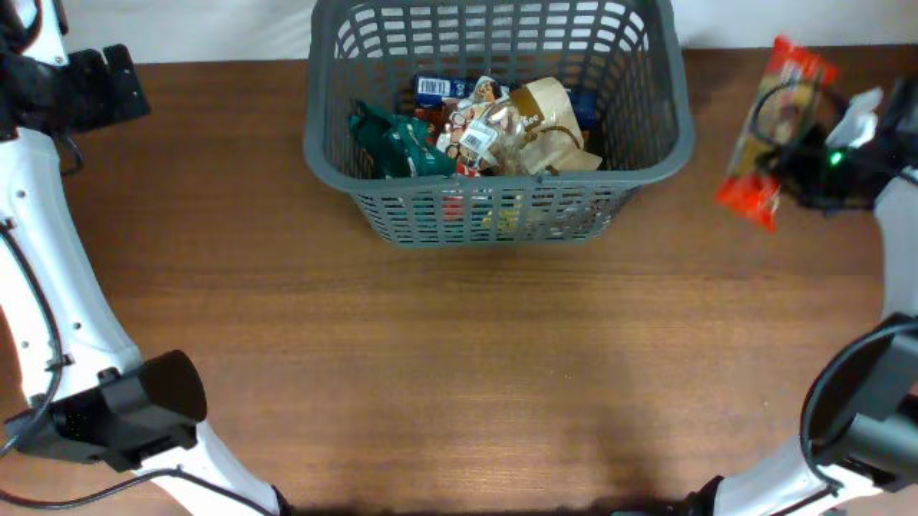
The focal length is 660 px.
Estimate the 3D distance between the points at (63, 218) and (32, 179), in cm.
3.7
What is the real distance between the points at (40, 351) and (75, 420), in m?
0.084
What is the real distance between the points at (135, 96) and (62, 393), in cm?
31.4
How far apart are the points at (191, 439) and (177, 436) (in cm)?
1.2
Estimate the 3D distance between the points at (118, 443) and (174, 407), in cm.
6.7
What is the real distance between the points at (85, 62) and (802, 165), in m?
0.743
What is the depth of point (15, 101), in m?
0.439
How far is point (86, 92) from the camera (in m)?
0.599
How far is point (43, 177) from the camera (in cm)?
44.8
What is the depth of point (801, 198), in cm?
77.0
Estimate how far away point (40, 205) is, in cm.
43.7
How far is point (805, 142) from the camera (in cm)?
73.1
